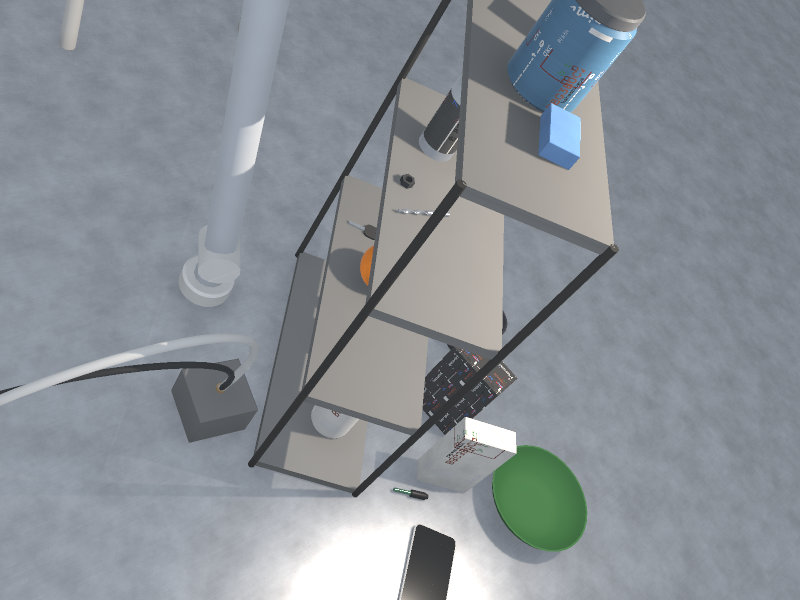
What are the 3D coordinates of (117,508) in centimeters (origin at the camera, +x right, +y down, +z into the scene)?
(-37.6, 27.8, 111.0)

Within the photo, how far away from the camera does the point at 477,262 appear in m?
1.023

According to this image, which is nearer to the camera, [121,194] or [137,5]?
[121,194]

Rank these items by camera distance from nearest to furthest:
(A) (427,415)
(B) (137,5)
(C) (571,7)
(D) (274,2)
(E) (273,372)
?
(C) (571,7) → (D) (274,2) → (E) (273,372) → (A) (427,415) → (B) (137,5)

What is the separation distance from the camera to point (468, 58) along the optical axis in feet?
2.880

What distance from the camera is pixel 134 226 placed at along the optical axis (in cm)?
136.8

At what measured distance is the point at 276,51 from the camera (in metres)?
0.968

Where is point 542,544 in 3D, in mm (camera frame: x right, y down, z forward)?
(231, 396, 1348)

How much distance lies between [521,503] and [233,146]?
2.473 feet

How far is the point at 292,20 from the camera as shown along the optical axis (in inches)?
72.87

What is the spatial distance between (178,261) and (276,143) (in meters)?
0.368

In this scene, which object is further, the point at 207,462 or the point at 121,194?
the point at 121,194

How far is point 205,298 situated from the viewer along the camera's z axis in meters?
1.319

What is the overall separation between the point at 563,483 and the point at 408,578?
0.349 m

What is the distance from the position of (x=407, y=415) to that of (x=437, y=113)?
398 mm

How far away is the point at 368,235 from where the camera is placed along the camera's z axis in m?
1.262

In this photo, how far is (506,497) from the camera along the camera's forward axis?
1.388 meters
